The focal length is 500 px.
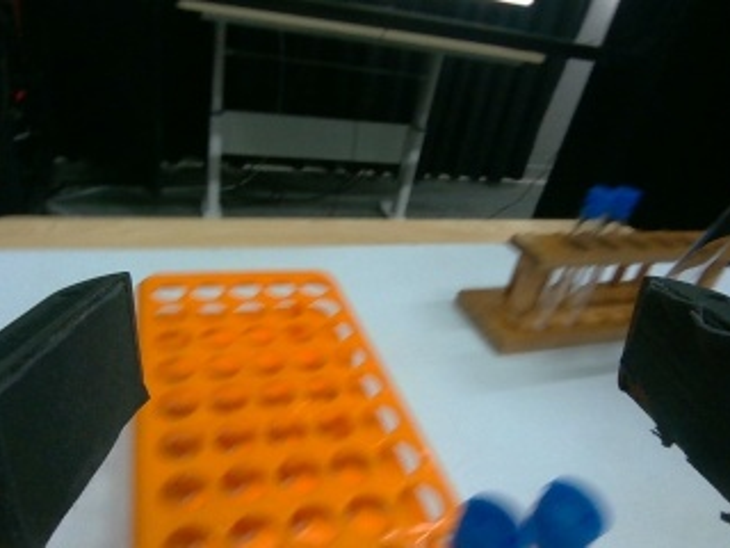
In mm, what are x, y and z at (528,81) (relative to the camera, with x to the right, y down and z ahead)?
(809, -962, 2522)

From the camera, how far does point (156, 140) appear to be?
1.537 metres

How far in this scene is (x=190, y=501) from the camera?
0.597 ft

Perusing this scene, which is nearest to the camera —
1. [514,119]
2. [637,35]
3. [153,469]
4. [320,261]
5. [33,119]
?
[153,469]

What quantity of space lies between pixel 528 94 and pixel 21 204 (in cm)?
229.2

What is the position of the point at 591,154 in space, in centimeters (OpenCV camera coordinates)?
(66.8, -35.4, 150.6)

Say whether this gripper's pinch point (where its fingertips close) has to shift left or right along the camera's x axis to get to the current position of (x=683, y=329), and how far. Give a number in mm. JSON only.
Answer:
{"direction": "right", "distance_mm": 47}

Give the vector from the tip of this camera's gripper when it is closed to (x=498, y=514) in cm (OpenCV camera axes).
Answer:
(3.0, 5.1, 0.9)

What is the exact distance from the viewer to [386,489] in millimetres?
202

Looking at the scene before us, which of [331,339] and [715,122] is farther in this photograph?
[715,122]

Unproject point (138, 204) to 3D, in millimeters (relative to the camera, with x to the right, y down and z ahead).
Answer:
(-853, -262, 1807)

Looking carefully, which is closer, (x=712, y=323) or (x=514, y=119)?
(x=712, y=323)

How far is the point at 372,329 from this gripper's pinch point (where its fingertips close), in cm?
26.3

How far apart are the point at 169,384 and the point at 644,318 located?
20.1 cm

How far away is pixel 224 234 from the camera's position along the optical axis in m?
0.496

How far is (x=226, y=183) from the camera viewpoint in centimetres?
205.8

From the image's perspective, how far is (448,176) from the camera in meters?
2.656

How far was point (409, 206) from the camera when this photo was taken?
2258 mm

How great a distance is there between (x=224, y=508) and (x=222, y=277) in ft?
0.521

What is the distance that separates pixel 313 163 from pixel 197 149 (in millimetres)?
534

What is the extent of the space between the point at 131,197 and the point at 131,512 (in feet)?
6.023

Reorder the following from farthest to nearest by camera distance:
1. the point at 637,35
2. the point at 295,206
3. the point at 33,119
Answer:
the point at 295,206, the point at 33,119, the point at 637,35

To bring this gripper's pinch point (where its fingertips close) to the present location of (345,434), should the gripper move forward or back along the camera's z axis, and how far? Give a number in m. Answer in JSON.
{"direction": "forward", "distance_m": 0.110}

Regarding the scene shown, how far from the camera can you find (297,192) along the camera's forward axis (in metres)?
2.147

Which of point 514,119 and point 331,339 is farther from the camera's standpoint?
point 514,119

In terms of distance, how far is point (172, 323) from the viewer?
26.2 cm

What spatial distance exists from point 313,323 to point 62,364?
22.4cm
